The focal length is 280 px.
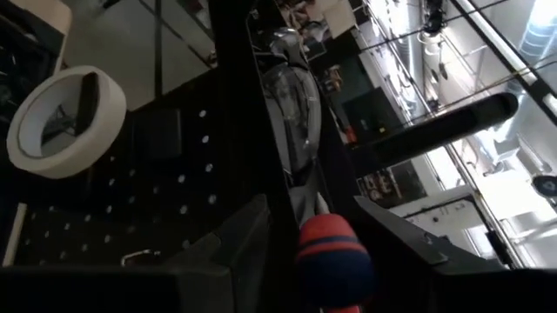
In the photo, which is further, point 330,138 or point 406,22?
point 406,22

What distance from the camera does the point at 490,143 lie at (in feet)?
14.232

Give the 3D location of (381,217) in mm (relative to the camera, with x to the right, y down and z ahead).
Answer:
(30, 18, 83)

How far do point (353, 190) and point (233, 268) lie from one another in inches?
10.81

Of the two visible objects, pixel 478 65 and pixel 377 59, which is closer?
pixel 478 65

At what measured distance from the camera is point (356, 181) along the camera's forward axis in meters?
0.324

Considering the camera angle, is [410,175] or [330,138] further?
[410,175]

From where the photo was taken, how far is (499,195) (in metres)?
4.241

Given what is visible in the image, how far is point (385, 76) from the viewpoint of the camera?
4712 millimetres

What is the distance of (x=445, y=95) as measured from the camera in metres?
4.298

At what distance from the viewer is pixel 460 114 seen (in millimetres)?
1209

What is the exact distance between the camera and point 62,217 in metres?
0.328

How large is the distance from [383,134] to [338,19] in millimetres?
1051

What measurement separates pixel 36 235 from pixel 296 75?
0.367 m

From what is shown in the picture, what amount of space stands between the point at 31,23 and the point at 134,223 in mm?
453

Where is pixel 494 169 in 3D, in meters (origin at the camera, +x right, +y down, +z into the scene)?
(3.355, 0.176, 4.349)

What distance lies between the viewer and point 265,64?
0.663ft

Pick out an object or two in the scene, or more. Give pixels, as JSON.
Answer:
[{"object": "safety glasses", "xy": [299, 122]}]
